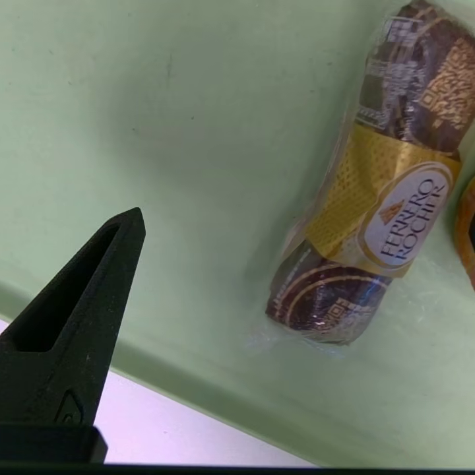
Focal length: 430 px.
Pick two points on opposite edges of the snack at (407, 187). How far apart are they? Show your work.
Actual size ≈ 3.6 cm
Opposite edges: (341, 158), (444, 203)
Apparent size = sqrt((444 - 341)^2 + (203 - 158)^2) = 112 px
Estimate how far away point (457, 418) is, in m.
0.195
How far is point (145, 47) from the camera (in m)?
0.154
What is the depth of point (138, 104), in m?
0.161
